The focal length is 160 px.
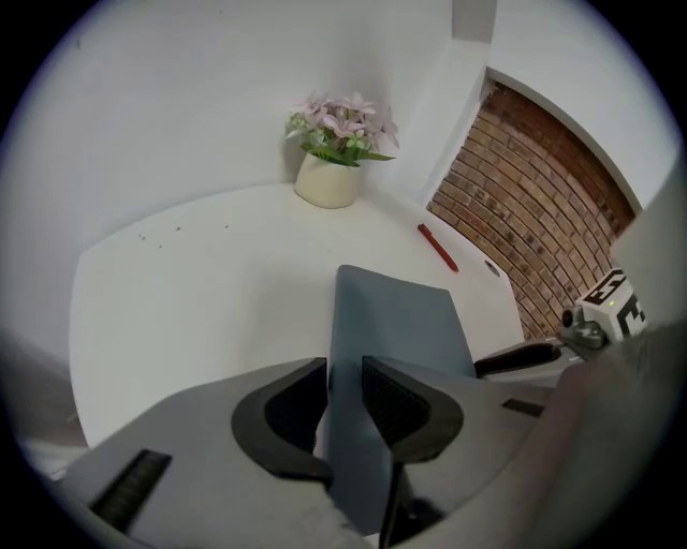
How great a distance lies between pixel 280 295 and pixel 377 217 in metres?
0.265

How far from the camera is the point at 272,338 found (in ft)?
0.378

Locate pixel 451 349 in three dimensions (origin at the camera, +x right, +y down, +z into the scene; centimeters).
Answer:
(11.5, 8.2, 14.9)

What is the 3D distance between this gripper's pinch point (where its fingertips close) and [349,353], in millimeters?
20

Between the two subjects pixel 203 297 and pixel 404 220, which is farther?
pixel 404 220

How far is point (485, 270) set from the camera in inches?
14.35

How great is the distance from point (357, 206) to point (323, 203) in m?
0.094

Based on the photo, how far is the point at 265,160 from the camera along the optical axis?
249 millimetres

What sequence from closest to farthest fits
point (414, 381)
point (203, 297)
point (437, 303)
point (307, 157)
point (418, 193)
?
point (414, 381) → point (203, 297) → point (437, 303) → point (307, 157) → point (418, 193)

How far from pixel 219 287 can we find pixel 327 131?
26.9 cm

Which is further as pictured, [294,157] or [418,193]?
[418,193]

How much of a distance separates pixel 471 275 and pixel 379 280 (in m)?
0.275

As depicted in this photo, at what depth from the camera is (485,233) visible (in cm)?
66.9

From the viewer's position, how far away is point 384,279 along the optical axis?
7.15 inches

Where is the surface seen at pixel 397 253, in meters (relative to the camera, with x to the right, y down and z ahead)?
(0.084, -0.034, 0.253)

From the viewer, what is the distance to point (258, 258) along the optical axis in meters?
0.161

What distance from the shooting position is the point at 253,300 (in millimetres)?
130

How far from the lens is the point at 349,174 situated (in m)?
0.256

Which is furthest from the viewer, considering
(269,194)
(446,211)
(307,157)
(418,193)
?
(446,211)

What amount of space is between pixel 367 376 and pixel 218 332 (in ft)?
0.382

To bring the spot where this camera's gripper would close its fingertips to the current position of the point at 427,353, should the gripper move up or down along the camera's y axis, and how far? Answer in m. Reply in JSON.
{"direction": "down", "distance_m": 0.025}

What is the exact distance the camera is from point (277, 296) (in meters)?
0.141

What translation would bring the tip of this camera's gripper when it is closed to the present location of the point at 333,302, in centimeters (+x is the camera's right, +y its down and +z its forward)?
(-2.0, -2.6, 4.5)

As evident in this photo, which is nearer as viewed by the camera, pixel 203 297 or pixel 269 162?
pixel 203 297

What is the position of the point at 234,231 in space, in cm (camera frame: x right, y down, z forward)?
(-14.0, -5.5, 17.6)

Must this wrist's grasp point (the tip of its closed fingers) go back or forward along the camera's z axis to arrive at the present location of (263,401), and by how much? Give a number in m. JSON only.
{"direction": "back", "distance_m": 0.061}

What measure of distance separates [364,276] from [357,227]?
0.406 ft
